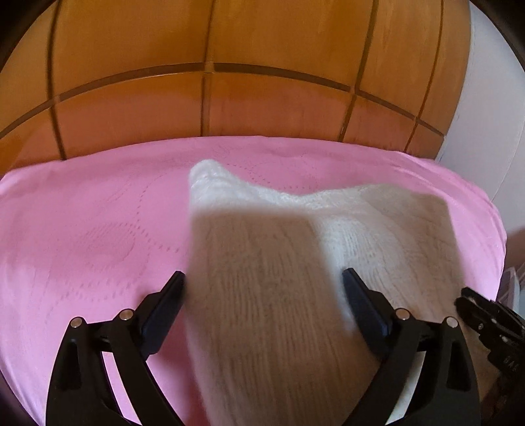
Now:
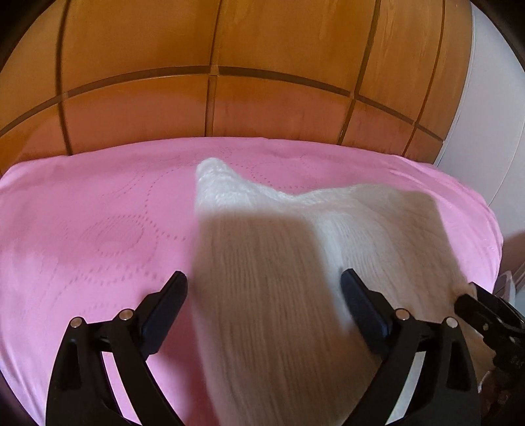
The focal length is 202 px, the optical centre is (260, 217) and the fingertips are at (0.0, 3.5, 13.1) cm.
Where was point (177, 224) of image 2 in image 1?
[170, 233]
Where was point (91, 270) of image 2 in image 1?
[82, 285]
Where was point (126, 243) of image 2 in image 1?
[117, 256]
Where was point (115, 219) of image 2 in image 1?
[107, 227]
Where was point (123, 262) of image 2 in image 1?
[114, 277]
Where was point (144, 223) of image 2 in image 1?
[136, 232]
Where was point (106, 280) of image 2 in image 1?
[97, 297]
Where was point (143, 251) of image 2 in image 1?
[135, 264]
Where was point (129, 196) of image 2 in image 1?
[121, 202]
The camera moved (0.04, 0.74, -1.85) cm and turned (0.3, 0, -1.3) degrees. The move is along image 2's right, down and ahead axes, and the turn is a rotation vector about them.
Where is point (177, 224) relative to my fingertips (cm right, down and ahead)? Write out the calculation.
In image 1: (170, 233)
Lens distortion: small
With the camera's turn undone = (170, 233) rotated by (-0.3, 0, 1.3) degrees = (170, 232)
Shift in y = 232 - 224 = 8 px, too small to triangulate
Depth by eye ~ 21.7 cm
Right of the camera ~ -9.4 cm
Down from the camera ~ 0.7 cm
From the fingertips = (right, down, depth) - fingertips = (-9.4, 0.7, 21.7) - (0.0, 3.5, 13.1) = (-9.4, -2.8, 8.6) cm
Would closing now pinch that exact spot? no
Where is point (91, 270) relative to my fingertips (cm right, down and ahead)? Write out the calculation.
In image 1: (82, 285)
Lens distortion: too large to triangulate
Depth by eye ~ 14.6 cm
Right of the camera ~ -17.2 cm
Down from the camera ~ 5.4 cm
From the fingertips = (right, down, depth) - fingertips = (-17.2, 5.4, 14.6) - (0.0, 3.5, 13.1) = (-17.2, 1.9, 1.5) cm
Would closing now pinch that exact spot? no
